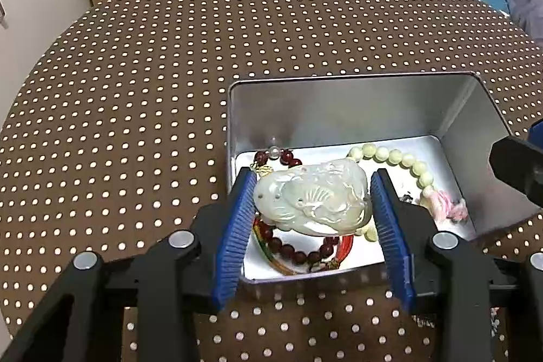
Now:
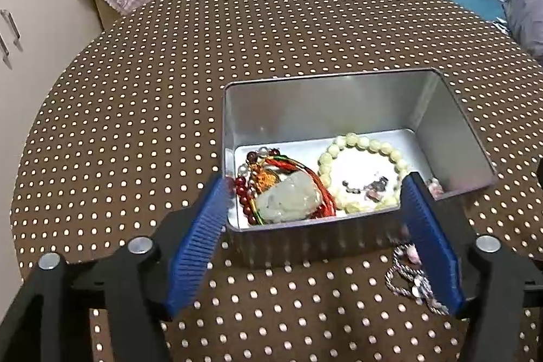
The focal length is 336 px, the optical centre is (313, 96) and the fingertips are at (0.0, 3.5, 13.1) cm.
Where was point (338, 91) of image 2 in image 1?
[358, 90]
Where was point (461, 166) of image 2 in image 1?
[490, 184]
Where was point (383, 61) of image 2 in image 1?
[402, 56]
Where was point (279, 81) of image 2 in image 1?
[293, 81]
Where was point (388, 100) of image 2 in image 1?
[414, 104]
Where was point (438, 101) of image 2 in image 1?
[472, 109]
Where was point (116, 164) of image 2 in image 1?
[100, 155]
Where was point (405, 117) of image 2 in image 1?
[431, 123]
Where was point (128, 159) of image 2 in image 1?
[114, 150]
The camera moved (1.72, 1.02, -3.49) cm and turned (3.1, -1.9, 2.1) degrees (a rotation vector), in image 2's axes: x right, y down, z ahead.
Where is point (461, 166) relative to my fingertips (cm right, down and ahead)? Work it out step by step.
Match in image 1: (490, 184)
Lens distortion: too large to triangulate
Depth ≈ 19.2 cm
Right of the camera ≈ 9.2 cm
Down from the camera ≈ 4.4 cm
From the fingertips = (right, down, depth) - fingertips = (9.2, 4.4, 19.2) - (0.0, 3.5, 13.1) = (9.2, 0.9, 6.1) cm
Would the fingertips close on that exact spot? no
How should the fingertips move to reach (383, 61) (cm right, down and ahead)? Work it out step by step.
Match in image 1: (402, 56)
Lens distortion: small
Without the rotation = (402, 56) rotated by (-3.1, 1.9, -2.1) degrees = (412, 71)
Parallax in x = 412 - 383 = 29 px
Pixels from centre = 412 - 313 = 99 px
Depth = (focal length · move right - pixels from centre · move ahead) / parallax = (336 · 1.72 - 99 · (-3.49)) / 29 = (577.92 - (-345.51)) / 29 = 923.43 / 29 = 31.8 cm
Right of the camera ≈ 6.8 cm
Down from the camera ≈ -3.3 cm
From the fingertips = (right, down, depth) - fingertips = (6.8, -3.3, 31.8) - (0.0, 3.5, 13.1) = (6.8, -6.8, 18.7) cm
Would the fingertips close on that exact spot? no
